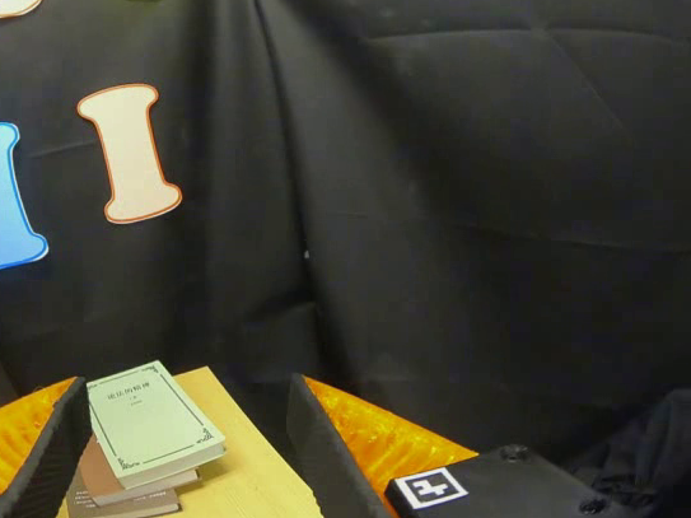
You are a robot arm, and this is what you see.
- Compute the norm of the vector from the spot at (x=173, y=43) to the spot at (x=336, y=498). Give it in cm.
- A string stretched from the spot at (x=173, y=43) to the spot at (x=336, y=498) would measure 87.3 cm.
- Range to the spot at (x=336, y=498), in cm?
- The spot at (x=336, y=498) appears at a camera distance of 9.8 cm.
- What is the distance between the camera and the spot at (x=173, y=43), in cm?
- From the viewpoint of this photo, the spot at (x=173, y=43) is 66.7 cm away.
